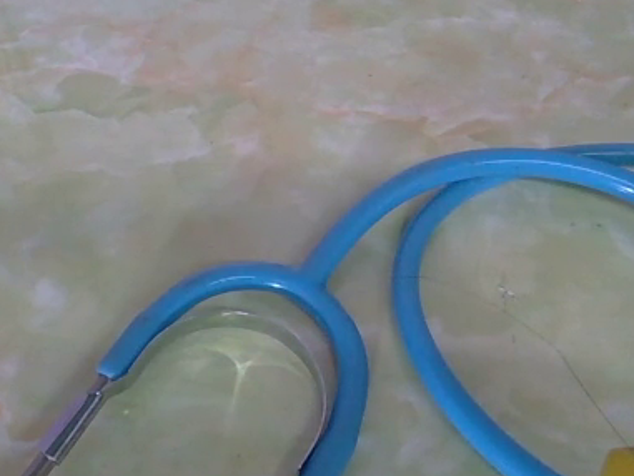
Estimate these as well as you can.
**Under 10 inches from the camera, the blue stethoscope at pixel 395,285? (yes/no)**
yes

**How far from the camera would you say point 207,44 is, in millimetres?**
279 millimetres

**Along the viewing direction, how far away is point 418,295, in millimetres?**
193 millimetres

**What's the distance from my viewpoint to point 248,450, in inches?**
6.5 inches

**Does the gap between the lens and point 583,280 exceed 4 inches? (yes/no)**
yes

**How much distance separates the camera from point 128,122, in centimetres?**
24.6 centimetres

